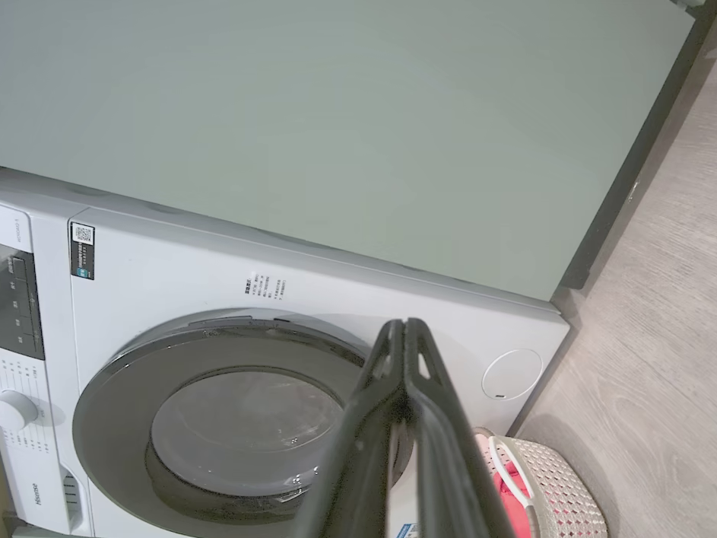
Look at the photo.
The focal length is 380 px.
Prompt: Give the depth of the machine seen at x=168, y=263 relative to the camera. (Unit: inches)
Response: 19.0

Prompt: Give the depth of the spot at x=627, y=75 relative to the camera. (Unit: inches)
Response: 18.0

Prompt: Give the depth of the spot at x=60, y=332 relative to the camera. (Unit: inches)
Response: 20.1

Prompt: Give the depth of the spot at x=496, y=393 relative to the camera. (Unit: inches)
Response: 24.7

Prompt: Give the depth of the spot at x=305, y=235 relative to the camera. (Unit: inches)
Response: 19.6

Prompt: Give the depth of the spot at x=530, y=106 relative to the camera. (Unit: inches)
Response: 18.2

